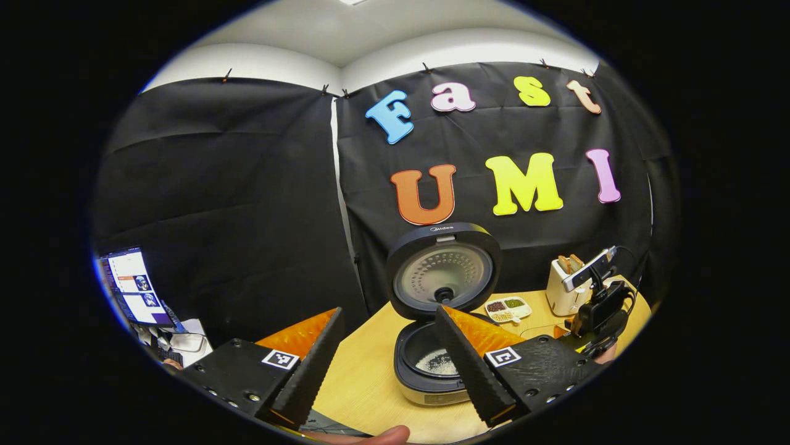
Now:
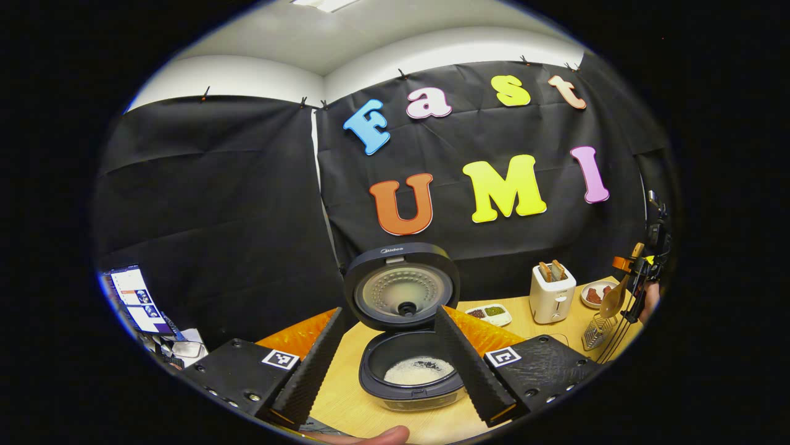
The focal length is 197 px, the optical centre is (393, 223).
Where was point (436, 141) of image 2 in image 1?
[460, 134]
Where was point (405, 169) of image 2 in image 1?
[428, 159]
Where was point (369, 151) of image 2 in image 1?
[391, 140]
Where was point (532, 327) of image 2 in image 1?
[551, 319]
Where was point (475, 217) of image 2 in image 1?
[496, 210]
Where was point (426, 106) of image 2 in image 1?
[450, 100]
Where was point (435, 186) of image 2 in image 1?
[457, 178]
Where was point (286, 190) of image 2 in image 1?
[304, 175]
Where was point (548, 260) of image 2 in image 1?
[566, 254]
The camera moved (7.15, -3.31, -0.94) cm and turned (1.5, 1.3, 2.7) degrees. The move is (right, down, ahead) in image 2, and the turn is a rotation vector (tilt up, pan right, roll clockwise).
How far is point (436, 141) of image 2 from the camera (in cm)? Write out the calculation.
Match in image 1: (460, 134)
Lens distortion: too large to triangulate
Depth: about 80.9 cm
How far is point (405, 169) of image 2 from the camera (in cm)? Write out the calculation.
Match in image 1: (428, 159)
Lens distortion: too large to triangulate
Depth: about 87.5 cm
